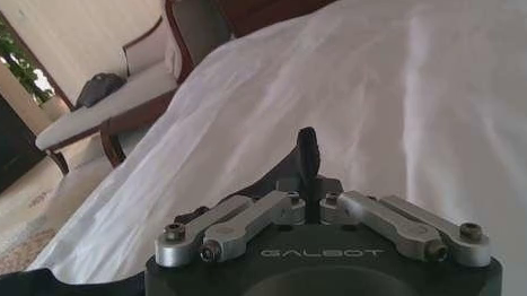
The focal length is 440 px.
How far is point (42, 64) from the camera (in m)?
4.066
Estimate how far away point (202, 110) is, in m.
0.958
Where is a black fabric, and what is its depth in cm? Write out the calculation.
Pixel: (103, 84)
Edge pixels: (77, 101), (117, 75)
Size in the image = sqrt((117 - 77)**2 + (101 - 75)**2) = 48 px
True size ~ 40.3 cm
Depth = focal length * true size / size in the image = 440 * 40.3 / 48 = 369.4 cm
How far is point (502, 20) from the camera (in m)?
0.608
